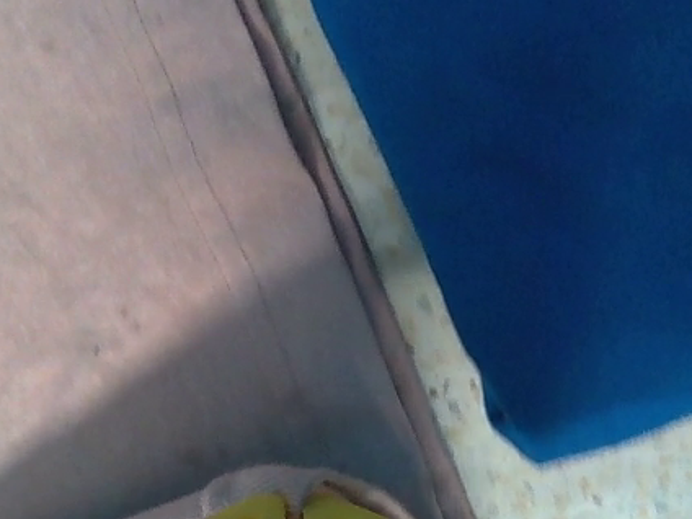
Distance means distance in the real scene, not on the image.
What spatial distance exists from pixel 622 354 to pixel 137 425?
0.103 meters

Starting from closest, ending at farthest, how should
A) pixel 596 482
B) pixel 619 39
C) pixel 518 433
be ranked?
1. pixel 619 39
2. pixel 518 433
3. pixel 596 482

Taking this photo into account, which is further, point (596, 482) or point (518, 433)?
point (596, 482)

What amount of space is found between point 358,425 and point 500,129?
0.233ft

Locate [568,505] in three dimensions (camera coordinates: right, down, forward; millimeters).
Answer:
(45, 50, 130)

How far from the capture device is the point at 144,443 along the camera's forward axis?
0.144m

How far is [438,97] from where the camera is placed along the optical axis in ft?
0.309

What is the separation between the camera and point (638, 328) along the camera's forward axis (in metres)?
0.095

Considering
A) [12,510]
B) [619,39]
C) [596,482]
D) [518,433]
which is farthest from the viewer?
[12,510]

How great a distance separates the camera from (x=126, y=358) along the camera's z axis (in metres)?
0.141

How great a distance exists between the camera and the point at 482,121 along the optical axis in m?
0.093

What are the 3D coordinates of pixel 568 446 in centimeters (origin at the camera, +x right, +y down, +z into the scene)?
(3.6, 3.1, 10.7)

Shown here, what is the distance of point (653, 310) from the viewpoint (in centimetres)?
9.4

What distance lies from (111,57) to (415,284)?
0.079m

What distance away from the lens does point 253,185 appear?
131 millimetres

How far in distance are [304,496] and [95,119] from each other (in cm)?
9.3

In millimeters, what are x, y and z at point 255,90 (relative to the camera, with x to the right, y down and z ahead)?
(-18, -34, 128)

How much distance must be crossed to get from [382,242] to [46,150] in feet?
0.252

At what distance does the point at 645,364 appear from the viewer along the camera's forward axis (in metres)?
0.097

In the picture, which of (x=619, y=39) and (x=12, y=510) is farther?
(x=12, y=510)

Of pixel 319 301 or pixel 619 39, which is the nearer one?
pixel 619 39

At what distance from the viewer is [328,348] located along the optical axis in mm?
134

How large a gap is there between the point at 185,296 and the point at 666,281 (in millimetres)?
91
